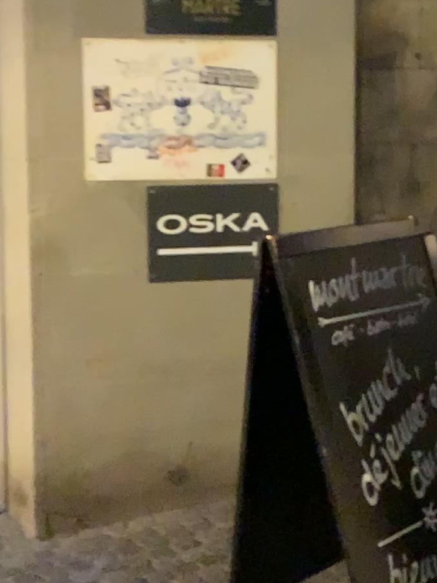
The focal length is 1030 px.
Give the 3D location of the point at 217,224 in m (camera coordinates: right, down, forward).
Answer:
(-0.01, -0.28, 4.23)

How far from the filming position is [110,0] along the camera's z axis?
402cm

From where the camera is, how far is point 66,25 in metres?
4.00

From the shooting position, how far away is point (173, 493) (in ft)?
14.4

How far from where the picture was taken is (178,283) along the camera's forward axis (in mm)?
4230

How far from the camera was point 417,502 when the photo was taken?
262cm

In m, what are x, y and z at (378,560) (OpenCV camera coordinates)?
(0.37, 0.63, 2.45)

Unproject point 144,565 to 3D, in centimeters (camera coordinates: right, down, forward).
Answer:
(-27, 97, 373)

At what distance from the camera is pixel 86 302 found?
4152 millimetres

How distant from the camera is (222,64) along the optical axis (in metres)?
4.15

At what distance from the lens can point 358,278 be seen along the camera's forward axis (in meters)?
2.63

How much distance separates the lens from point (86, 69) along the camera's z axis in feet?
13.2
